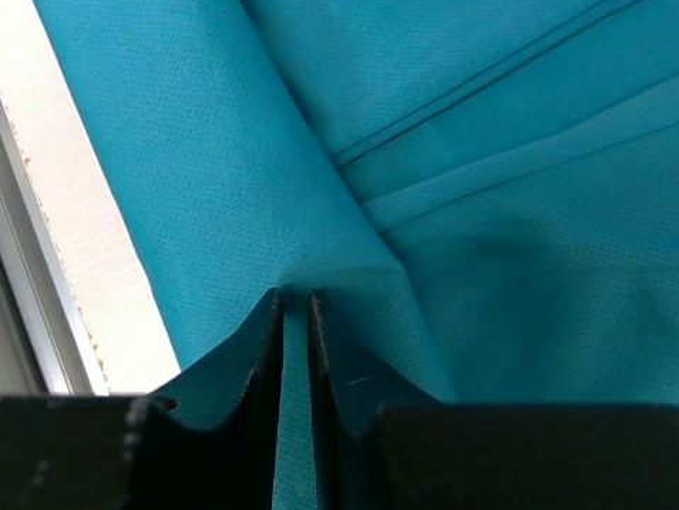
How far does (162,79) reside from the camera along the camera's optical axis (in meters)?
0.162

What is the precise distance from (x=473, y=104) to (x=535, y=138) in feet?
0.064

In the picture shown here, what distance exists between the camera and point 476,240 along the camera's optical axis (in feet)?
0.512

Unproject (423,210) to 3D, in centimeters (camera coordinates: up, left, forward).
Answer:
(1.3, -2.3, 15.8)

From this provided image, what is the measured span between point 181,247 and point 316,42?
0.074 m

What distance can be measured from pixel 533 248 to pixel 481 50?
0.188 ft

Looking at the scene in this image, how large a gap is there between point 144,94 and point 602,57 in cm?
13.1

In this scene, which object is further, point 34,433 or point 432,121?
point 432,121

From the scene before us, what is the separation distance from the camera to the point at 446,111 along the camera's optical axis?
0.160 metres

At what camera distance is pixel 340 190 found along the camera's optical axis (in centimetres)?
15.8

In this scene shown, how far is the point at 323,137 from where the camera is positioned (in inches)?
6.51

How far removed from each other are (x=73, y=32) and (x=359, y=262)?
0.119 meters

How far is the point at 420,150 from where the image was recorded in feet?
0.525

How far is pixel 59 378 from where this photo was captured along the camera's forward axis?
0.670ft

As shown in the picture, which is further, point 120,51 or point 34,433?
point 120,51

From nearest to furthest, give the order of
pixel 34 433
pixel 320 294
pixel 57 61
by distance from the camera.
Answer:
pixel 34 433
pixel 320 294
pixel 57 61

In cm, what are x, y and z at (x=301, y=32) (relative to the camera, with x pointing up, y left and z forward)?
(6.9, 1.2, 17.0)

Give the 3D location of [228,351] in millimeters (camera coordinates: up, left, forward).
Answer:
(-17, 21, 101)

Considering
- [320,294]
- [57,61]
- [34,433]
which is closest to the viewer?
[34,433]

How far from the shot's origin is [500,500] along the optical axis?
33 mm

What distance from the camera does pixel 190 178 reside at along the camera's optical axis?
0.159 meters

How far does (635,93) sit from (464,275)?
0.066 m

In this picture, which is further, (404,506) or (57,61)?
(57,61)
